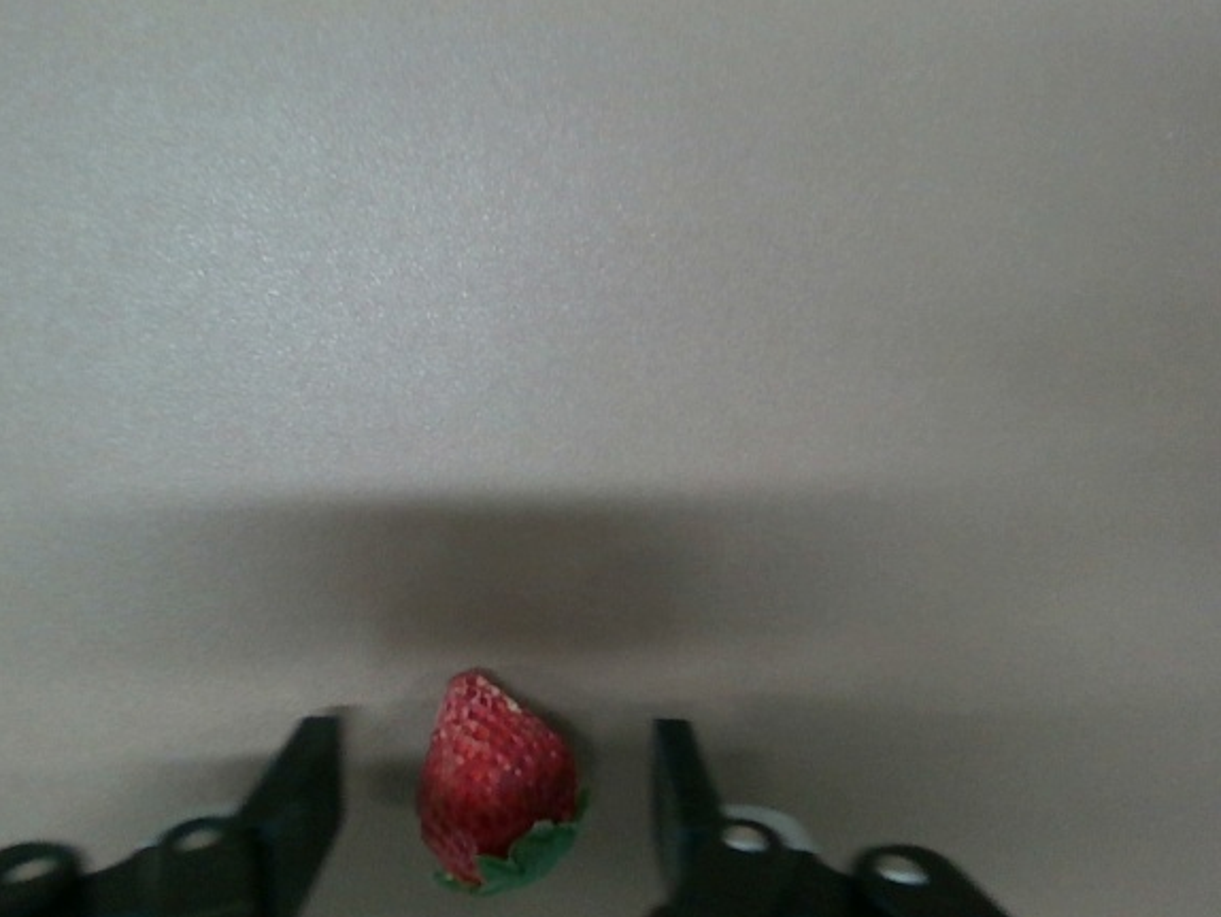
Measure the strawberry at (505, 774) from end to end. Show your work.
True size ≈ 3.2 cm
Edge pixels: (474, 893), (523, 710)
Size in the image = √((523 − 474)² + (893 − 710)²) = 189 px
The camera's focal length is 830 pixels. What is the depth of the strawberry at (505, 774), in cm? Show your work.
Depth = focal length × true size ÷ size in the image = 830 × 3.2 ÷ 189 = 14.1 cm
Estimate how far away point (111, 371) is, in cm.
15.0
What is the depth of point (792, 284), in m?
0.164
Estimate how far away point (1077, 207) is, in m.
0.170
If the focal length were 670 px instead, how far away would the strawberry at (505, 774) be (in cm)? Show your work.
Depth = focal length × true size ÷ size in the image = 670 × 3.2 ÷ 189 = 11.3 cm
